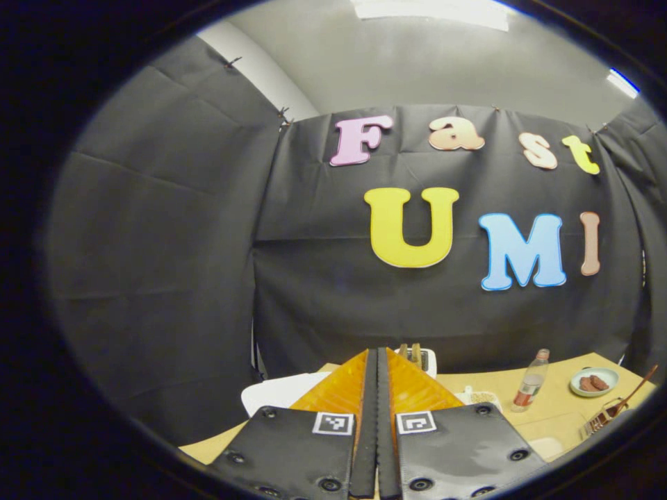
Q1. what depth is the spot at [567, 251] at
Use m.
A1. 0.490 meters.

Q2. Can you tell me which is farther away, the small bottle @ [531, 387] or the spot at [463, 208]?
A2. The spot at [463, 208].

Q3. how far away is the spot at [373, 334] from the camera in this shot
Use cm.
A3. 75.5 centimeters.

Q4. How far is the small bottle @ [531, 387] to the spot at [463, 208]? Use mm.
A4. 709 millimeters.

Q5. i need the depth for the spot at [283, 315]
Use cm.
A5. 89.1 centimeters.

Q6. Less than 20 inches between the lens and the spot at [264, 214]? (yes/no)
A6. No.

